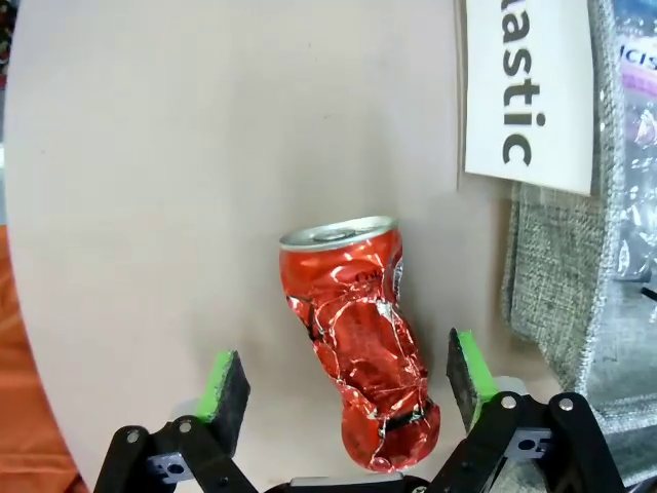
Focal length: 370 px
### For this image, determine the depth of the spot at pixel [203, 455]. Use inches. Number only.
3.2

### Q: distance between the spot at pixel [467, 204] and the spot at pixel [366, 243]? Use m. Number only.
0.073

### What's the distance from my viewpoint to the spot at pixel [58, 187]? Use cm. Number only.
18.2

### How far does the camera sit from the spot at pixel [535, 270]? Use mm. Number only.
149

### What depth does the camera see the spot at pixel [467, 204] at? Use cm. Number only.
17.7

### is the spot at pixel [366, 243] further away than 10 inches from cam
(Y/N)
N

